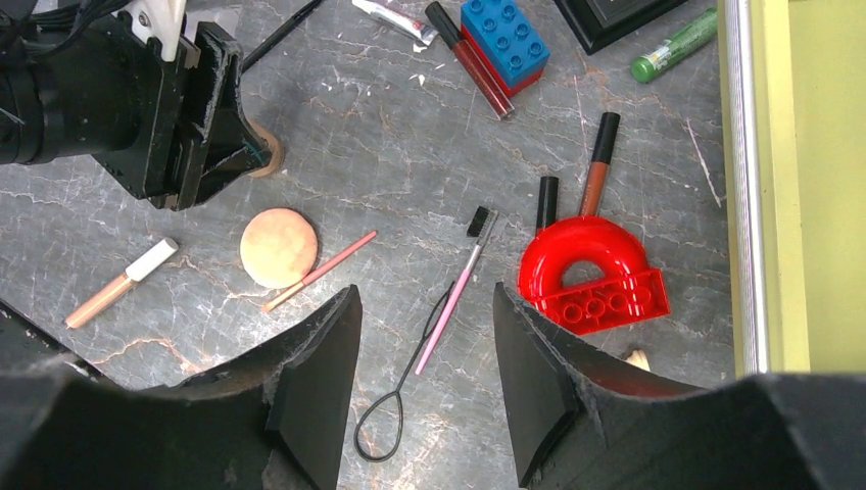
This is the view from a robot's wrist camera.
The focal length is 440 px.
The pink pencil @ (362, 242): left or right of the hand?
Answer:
Left.
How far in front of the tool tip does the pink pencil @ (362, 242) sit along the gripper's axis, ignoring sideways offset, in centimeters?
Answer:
About 13.2 centimeters.
